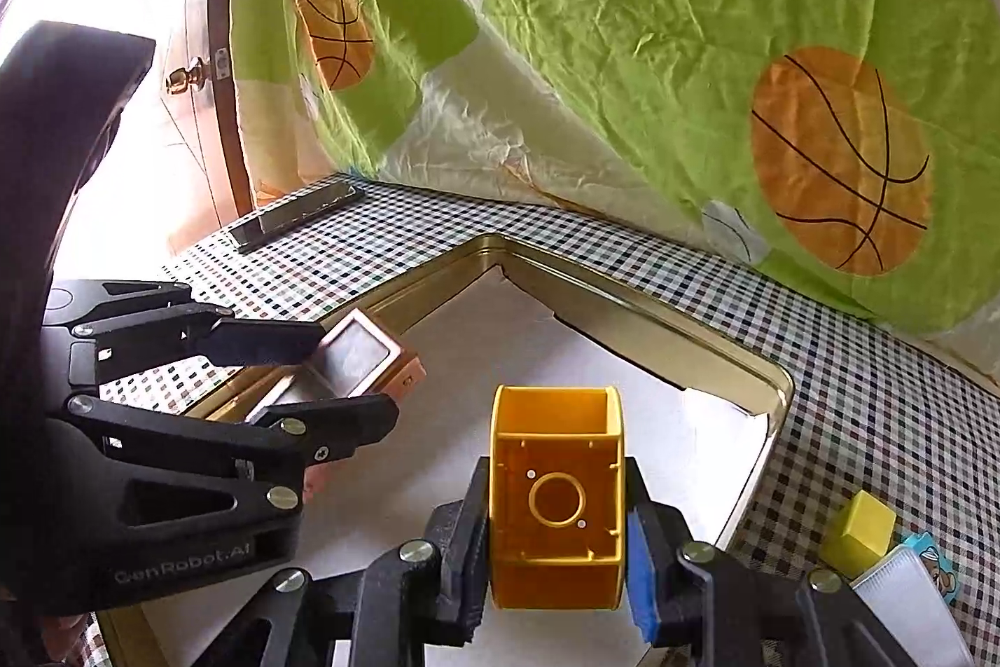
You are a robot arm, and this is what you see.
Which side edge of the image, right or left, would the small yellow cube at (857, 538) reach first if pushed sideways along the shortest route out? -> Right
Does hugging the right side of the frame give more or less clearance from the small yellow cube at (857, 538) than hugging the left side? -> Less
